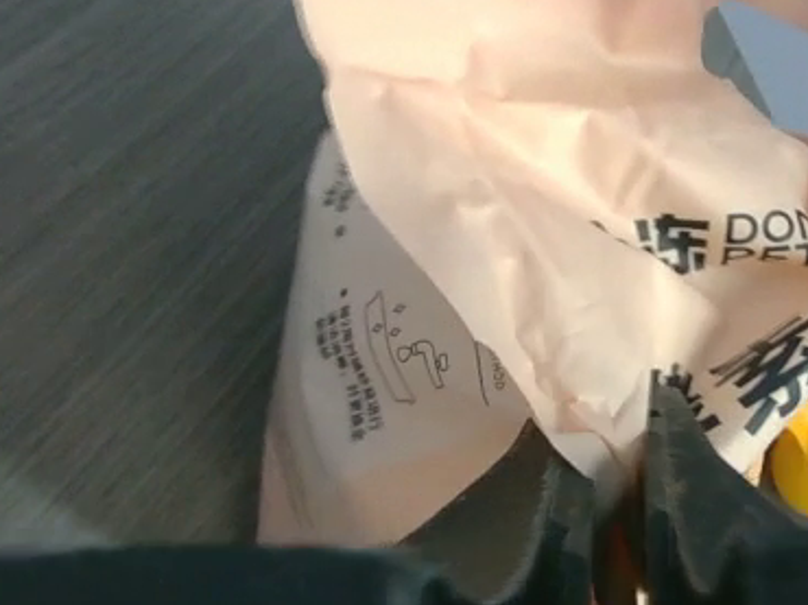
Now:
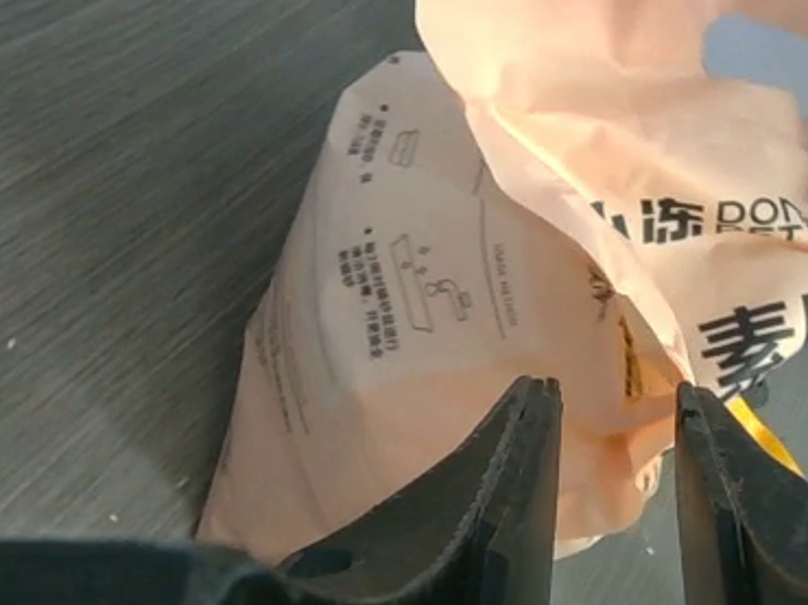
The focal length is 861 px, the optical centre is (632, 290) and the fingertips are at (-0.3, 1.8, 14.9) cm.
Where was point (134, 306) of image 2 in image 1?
[112, 409]
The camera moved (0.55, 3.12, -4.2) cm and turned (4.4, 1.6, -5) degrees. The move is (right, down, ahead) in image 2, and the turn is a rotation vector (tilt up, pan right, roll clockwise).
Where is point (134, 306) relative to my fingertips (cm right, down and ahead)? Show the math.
Match in image 1: (112, 409)
Lens distortion: small
With the camera's turn undone = (112, 409) rotated by (-4.4, -1.6, 5) degrees = (61, 431)
Disparity in y = 431 − 306 = 125 px
Pixels from centre = 431 − 290 = 141 px
Depth = (focal length × move down − pixels from centre × move ahead) / disparity = (861 × 3.12 − 141 × (-4.2)) / 125 = (2686.32 − (-592.2)) / 125 = 3278.52 / 125 = 26.2 cm
Right of the camera ≈ -15.4 cm
Down from the camera ≈ 0.5 cm
From the fingertips = (right, down, depth) − fingertips = (-15.4, 0.5, 26.2) − (-0.3, 1.8, 14.9) = (-15.1, -1.3, 11.3) cm
Between the fingers? no
